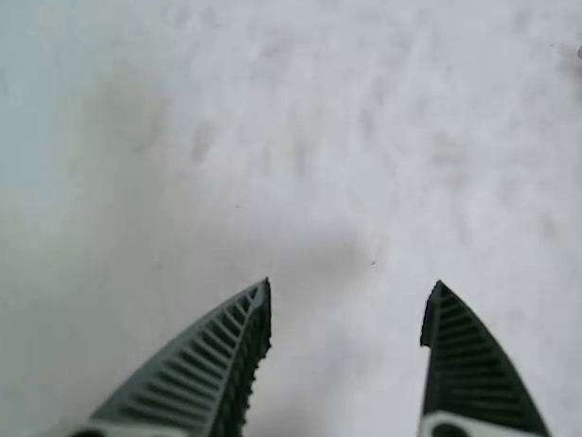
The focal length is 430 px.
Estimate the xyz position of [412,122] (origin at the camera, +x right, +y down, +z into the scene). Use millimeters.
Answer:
(40, -32, 143)

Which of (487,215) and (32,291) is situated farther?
(32,291)

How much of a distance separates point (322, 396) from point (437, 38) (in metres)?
0.123

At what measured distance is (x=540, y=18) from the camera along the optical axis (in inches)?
5.44

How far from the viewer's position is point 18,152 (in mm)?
166

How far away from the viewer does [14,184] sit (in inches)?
6.51

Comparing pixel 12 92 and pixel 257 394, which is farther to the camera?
pixel 12 92

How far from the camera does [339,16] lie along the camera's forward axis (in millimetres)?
149

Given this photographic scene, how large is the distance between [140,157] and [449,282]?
116 mm

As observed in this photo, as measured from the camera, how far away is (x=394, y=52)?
0.145 m

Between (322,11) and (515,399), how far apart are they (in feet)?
0.427

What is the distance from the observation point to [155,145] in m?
0.158

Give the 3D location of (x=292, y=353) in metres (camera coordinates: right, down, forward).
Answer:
(0.001, 0.044, 0.142)

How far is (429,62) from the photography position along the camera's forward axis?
0.470ft

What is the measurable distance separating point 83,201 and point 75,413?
76mm

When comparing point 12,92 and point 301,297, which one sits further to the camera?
point 12,92

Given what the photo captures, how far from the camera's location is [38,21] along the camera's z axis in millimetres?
169

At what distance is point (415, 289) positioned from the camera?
13.8 centimetres

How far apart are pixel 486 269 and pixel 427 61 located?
0.070 metres

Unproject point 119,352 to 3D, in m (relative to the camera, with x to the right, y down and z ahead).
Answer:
(-0.060, 0.047, 0.152)

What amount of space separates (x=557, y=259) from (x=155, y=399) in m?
0.121
